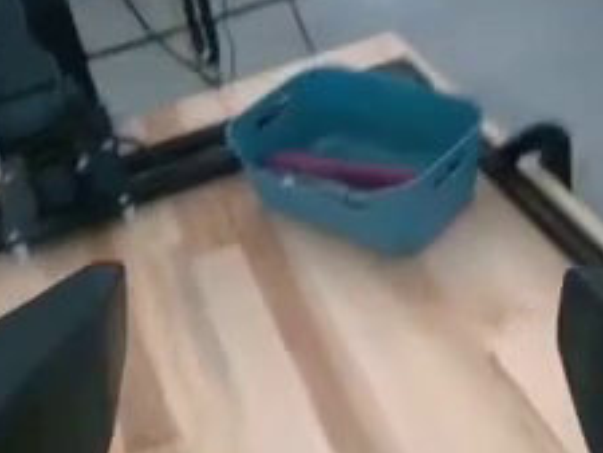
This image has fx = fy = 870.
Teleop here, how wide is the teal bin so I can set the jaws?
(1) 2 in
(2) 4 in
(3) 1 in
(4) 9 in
4
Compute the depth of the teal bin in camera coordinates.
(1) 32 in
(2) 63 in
1
